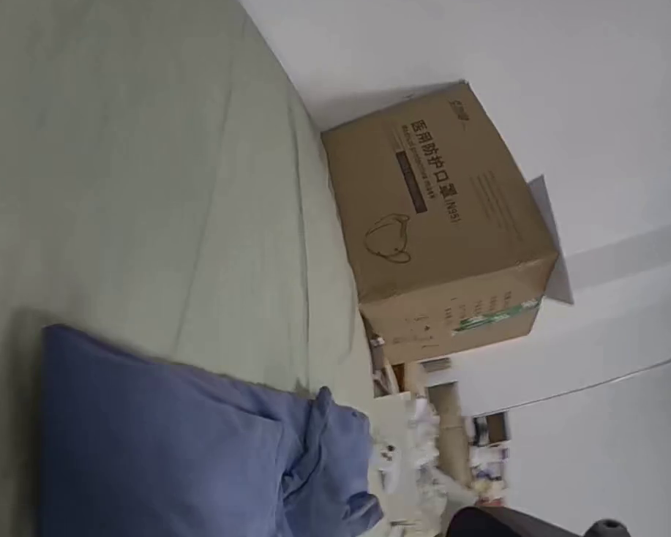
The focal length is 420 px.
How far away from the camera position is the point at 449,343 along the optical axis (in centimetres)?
128.1

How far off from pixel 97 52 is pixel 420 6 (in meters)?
0.973

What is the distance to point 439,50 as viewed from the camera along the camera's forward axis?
3.553 feet

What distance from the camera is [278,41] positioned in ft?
3.197

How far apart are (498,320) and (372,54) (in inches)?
31.87

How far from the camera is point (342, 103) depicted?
1.200 metres

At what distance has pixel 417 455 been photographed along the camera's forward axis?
0.879m

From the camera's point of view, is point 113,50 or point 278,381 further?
point 278,381

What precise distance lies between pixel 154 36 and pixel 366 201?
80.7 cm

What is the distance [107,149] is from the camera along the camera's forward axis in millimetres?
221

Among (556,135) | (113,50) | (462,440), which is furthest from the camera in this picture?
(462,440)

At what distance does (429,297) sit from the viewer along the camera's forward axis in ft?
3.221

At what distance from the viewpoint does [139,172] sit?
0.248 metres

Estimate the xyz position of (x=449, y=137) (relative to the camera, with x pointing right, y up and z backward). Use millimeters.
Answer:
(328, 360, -1122)

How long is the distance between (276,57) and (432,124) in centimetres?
46.9

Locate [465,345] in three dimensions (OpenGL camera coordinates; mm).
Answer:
(432, -238, -1332)

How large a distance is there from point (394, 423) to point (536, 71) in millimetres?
1127

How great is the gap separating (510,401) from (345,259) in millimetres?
2665

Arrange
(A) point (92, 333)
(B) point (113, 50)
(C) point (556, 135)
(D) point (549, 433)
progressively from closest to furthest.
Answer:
(A) point (92, 333)
(B) point (113, 50)
(C) point (556, 135)
(D) point (549, 433)

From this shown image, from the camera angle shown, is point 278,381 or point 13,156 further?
point 278,381

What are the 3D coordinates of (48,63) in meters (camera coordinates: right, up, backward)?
(-0.156, 0.129, -0.185)

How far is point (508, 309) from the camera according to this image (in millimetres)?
1110

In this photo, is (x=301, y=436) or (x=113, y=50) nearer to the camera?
(x=113, y=50)
